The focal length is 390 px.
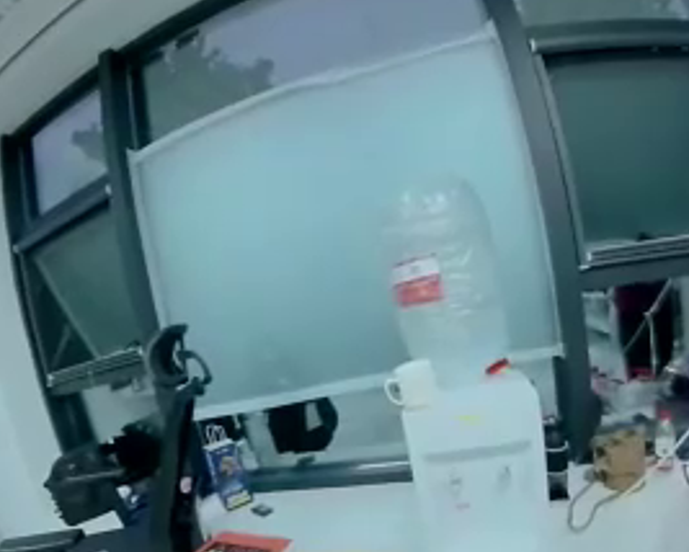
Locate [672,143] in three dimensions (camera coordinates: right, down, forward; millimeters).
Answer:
(1172, -563, 1185)

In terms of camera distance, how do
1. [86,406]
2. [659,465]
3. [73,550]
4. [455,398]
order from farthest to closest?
[86,406], [73,550], [659,465], [455,398]

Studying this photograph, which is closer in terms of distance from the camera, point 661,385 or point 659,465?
point 659,465

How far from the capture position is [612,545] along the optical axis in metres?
0.82

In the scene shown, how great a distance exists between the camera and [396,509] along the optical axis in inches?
46.30

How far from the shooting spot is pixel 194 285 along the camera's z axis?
64.78 inches

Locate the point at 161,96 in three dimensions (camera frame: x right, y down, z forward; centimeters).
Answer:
(-83.9, -85.3, 175.5)

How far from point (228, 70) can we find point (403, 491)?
1.87 meters

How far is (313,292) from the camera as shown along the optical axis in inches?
59.50

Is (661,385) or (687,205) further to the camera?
(661,385)

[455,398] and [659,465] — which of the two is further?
[659,465]

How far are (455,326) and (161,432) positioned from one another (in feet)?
5.26

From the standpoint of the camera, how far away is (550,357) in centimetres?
126.6

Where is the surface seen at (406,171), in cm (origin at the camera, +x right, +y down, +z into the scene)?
(21.8, -38.3, 143.0)

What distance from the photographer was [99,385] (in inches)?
68.26

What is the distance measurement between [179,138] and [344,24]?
813 mm

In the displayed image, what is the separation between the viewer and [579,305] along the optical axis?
45.94 inches

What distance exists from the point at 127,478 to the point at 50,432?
0.57 meters

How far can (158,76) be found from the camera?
1.76 meters

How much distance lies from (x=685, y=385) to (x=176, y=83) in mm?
2573

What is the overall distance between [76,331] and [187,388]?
1297 mm

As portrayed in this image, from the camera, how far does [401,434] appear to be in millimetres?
1498

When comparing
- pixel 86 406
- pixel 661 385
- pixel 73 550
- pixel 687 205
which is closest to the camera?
pixel 73 550
